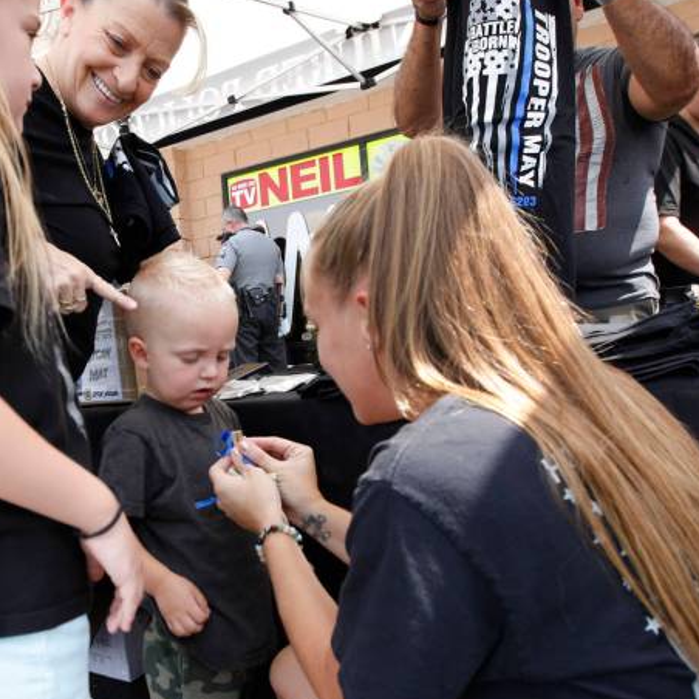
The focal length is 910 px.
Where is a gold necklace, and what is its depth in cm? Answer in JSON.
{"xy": [96, 167], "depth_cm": 140.3}
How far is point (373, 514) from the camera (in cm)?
79.7
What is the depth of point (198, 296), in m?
1.31
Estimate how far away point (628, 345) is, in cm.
107.0
